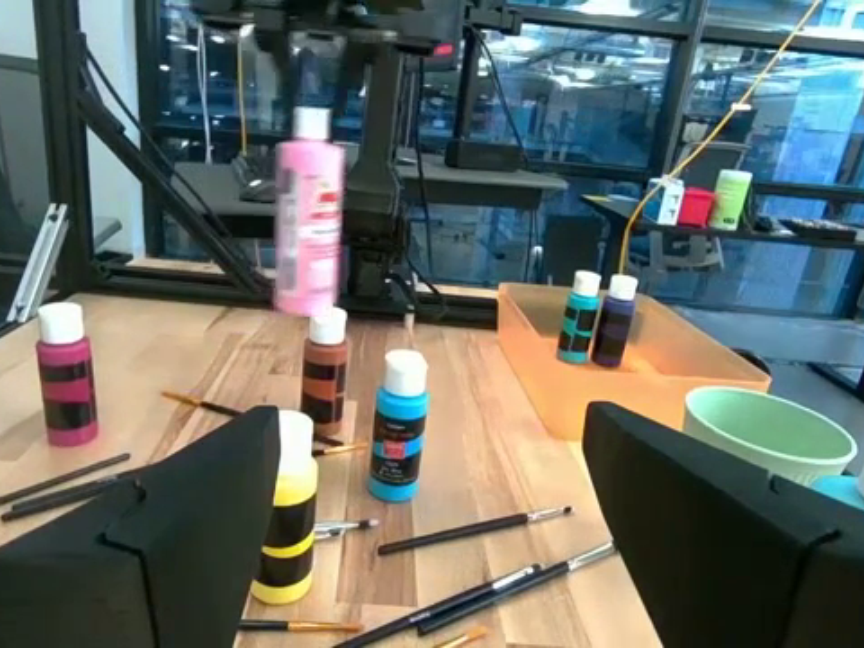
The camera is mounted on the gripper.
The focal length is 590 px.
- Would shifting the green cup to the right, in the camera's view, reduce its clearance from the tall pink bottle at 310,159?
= no
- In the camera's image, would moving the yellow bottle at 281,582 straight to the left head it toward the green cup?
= no
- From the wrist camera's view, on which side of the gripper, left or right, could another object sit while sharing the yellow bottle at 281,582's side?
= left
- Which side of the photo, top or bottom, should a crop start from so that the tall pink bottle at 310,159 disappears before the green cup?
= top
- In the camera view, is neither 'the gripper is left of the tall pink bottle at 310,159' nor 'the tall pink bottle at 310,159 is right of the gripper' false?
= no
